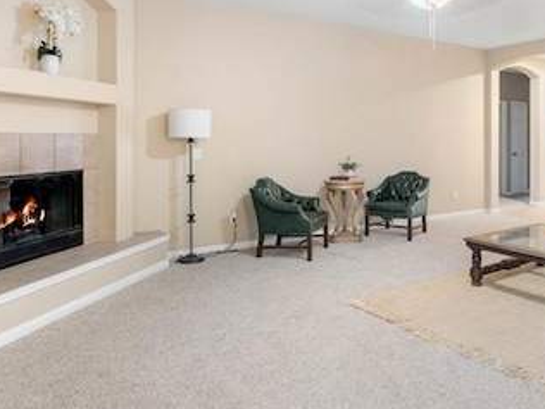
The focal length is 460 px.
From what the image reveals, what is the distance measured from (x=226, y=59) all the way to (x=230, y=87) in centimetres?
31

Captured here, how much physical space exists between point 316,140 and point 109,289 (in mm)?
2932

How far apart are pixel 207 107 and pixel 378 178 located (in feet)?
8.57

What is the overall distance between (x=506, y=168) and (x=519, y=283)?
651 cm

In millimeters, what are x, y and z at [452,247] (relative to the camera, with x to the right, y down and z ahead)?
(2105, 491, 5189)

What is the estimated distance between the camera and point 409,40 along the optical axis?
6.43 metres

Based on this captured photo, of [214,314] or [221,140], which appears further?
[221,140]

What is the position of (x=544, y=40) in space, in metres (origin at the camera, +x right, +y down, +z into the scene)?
(4.12, -2.47, 6.18)

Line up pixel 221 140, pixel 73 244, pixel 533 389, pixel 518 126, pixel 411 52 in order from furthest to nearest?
pixel 518 126 → pixel 411 52 → pixel 221 140 → pixel 73 244 → pixel 533 389

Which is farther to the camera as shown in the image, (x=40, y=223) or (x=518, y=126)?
(x=518, y=126)

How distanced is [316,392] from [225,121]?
11.5 feet

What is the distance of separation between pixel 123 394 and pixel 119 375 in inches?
8.3

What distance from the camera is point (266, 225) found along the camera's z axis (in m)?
5.00

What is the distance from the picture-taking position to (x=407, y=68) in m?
6.47

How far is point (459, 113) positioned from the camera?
7.04m

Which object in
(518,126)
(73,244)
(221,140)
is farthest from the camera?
(518,126)

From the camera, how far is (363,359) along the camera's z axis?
9.11 feet

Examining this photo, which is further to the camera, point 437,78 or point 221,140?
point 437,78

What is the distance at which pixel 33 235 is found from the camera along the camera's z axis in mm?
4151

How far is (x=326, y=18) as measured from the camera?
18.2ft

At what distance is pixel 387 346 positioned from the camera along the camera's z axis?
2.92m

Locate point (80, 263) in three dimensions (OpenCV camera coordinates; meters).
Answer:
(-1.42, 0.41, 3.95)

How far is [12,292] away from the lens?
335 centimetres
